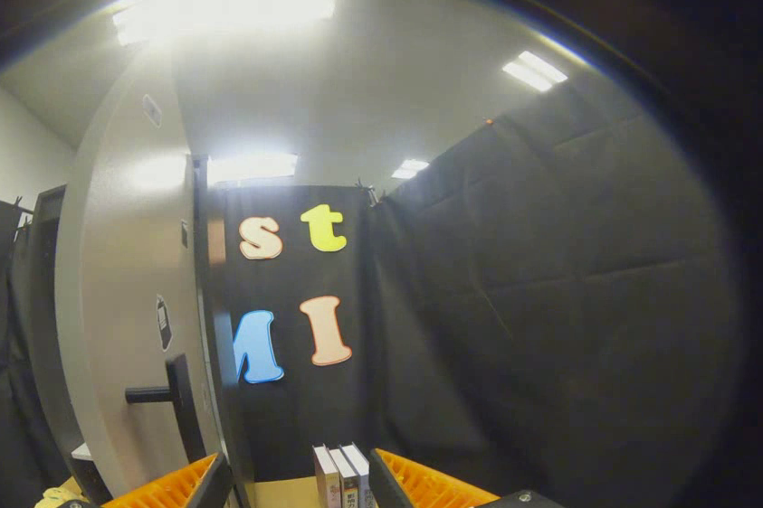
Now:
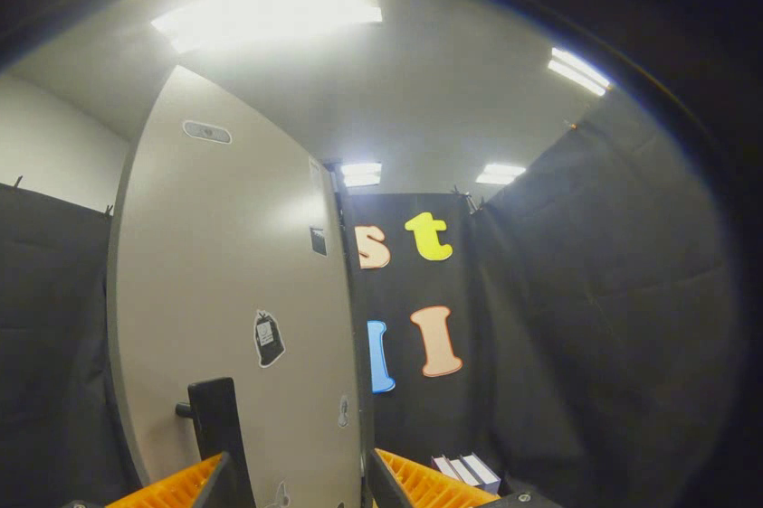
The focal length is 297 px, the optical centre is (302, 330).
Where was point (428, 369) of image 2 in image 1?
[317, 358]
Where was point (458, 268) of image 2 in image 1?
[351, 259]
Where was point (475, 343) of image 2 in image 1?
[366, 333]
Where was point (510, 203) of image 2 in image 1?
[409, 197]
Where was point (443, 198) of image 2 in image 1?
[344, 191]
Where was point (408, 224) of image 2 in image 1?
[304, 216]
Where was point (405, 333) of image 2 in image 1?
[294, 322]
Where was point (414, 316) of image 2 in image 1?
[303, 306]
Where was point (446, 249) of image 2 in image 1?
[340, 241]
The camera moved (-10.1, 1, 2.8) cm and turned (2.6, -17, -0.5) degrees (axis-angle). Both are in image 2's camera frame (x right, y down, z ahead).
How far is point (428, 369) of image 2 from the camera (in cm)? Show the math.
In image 1: (317, 358)
Lens distortion: too large to triangulate
Depth ≈ 115.5 cm
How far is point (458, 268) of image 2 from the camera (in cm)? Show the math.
In image 1: (351, 259)
Lens distortion: too large to triangulate
Depth ≈ 120.8 cm
